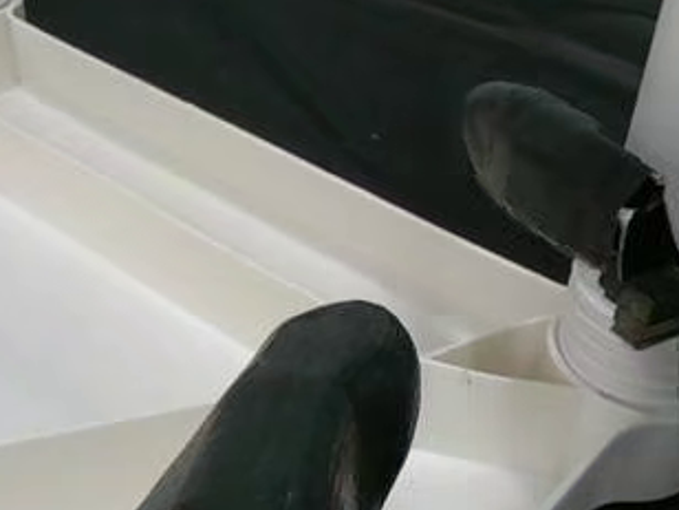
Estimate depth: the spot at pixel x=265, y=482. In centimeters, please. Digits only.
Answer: 6.4
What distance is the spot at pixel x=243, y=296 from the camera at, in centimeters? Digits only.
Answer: 26.6
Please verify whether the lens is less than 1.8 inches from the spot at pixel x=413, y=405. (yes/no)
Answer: no
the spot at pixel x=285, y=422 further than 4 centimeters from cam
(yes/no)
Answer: yes
